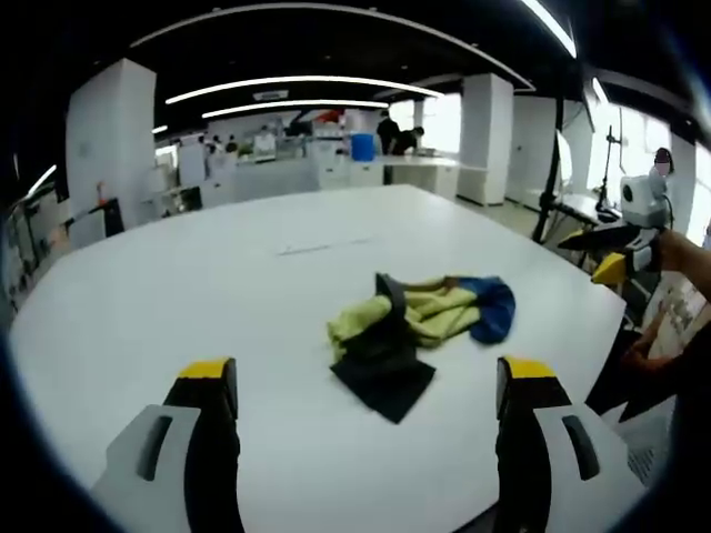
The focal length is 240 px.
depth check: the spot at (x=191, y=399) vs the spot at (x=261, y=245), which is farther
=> The spot at (x=261, y=245) is farther.
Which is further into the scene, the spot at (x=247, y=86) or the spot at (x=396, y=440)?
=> The spot at (x=247, y=86) is further.
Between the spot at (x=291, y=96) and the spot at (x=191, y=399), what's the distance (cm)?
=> My estimate is 637.7 centimetres.
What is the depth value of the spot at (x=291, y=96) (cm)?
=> Looks like 456.3 centimetres.
